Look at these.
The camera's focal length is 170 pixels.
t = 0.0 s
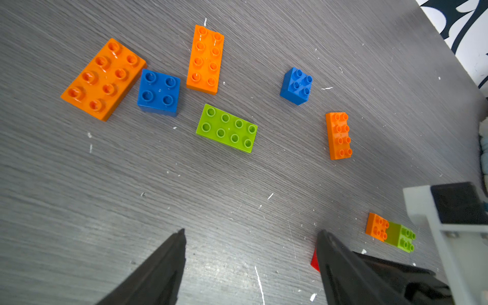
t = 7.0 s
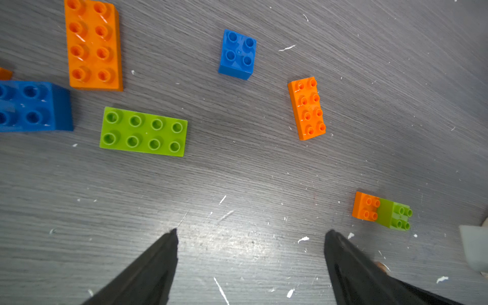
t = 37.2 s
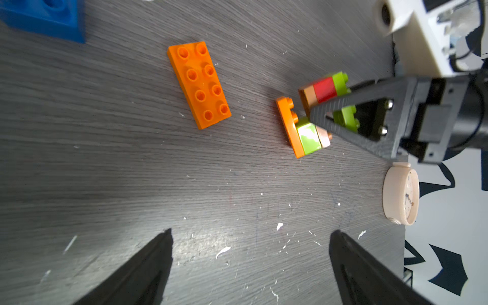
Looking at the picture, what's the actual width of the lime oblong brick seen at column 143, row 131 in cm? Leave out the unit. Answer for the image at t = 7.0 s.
3.1

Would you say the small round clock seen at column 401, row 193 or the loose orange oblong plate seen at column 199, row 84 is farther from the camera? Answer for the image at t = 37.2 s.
small round clock

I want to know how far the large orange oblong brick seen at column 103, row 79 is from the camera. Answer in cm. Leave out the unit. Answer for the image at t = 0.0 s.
14.5

